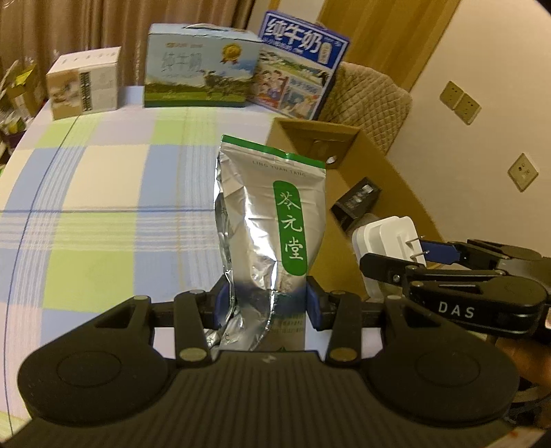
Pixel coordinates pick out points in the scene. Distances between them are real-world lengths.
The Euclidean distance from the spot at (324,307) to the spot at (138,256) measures 12.7 inches.
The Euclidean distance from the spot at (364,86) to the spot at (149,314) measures 35.1 inches.
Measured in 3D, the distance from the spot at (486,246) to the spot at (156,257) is 15.8 inches.
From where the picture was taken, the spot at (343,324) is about 3.0 inches away.
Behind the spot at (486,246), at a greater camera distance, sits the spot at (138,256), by 7.0 inches.
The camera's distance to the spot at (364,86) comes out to 29.1 inches.
